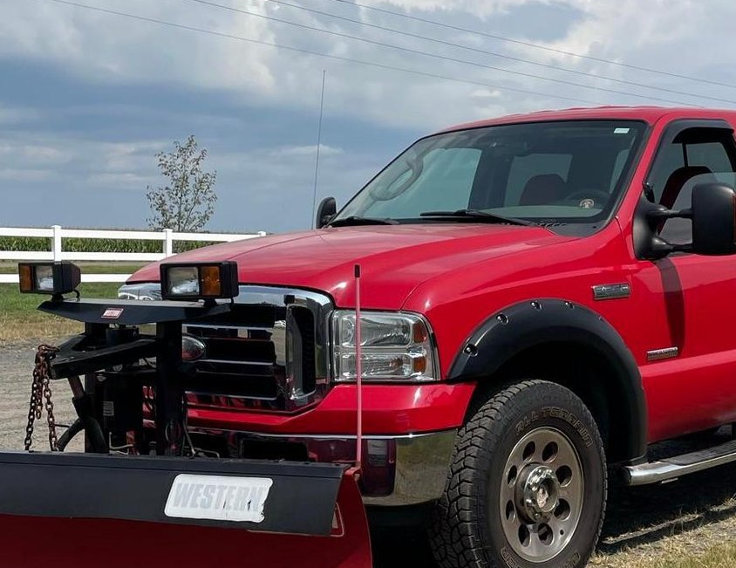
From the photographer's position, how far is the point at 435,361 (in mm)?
4711

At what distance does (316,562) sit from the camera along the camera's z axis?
4.20m

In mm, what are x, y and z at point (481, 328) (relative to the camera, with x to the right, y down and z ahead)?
(423, 165, 4836)

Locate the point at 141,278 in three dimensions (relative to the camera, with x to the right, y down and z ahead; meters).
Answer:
(-0.96, -0.02, 5.64)

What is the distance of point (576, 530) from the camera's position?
16.8 ft

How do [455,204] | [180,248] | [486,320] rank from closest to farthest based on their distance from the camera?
[486,320] < [455,204] < [180,248]

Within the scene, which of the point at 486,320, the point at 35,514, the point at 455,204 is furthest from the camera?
the point at 455,204

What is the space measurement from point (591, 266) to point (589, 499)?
37.5 inches

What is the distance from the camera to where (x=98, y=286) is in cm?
2214

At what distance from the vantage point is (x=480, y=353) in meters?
4.79

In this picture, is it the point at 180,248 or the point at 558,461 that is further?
the point at 180,248

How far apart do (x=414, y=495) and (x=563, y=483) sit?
0.79 m

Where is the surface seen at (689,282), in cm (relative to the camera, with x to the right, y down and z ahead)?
(144, -1, 580)

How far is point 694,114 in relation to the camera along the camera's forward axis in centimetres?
630

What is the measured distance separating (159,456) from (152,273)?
5.03 ft

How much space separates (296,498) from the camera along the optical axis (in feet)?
12.6

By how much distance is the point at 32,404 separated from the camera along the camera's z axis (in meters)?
5.14

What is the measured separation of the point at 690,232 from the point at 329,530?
2728 mm

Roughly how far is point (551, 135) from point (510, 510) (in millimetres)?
2113

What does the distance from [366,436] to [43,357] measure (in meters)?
1.35

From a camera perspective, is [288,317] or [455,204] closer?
[288,317]

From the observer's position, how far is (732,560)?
17.8ft

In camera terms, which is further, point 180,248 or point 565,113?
point 180,248
